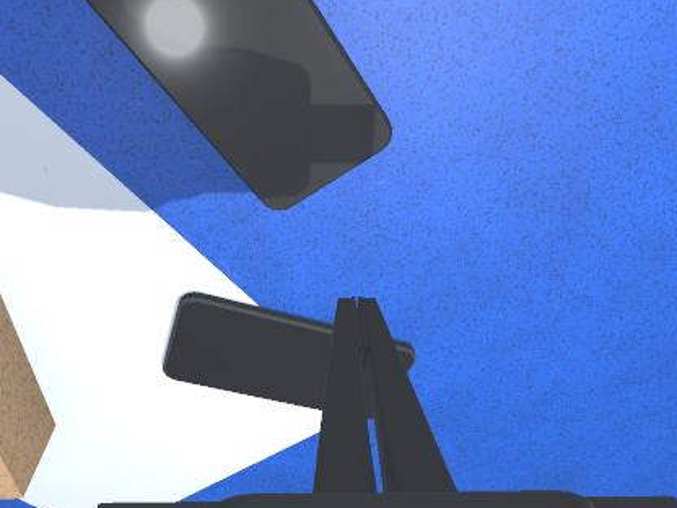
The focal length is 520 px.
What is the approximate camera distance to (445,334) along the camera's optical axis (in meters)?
0.336

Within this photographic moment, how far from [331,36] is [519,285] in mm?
183

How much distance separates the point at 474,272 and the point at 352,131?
0.118 m

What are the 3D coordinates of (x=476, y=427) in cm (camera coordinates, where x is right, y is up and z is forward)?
(10.2, -12.9, 39.3)

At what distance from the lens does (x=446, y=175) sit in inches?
10.62

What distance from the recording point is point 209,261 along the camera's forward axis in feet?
0.959

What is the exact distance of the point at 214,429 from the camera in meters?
0.379

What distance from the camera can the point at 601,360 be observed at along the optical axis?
1.172ft

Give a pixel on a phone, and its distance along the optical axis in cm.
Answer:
[236,56], 22.1 cm

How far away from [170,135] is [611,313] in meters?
0.279

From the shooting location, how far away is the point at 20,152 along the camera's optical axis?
248mm

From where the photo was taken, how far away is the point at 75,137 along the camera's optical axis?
246 millimetres

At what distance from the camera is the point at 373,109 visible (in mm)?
239

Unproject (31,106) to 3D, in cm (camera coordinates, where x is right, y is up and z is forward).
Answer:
(-14.2, 6.8, 23.6)

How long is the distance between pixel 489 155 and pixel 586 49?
0.060 metres
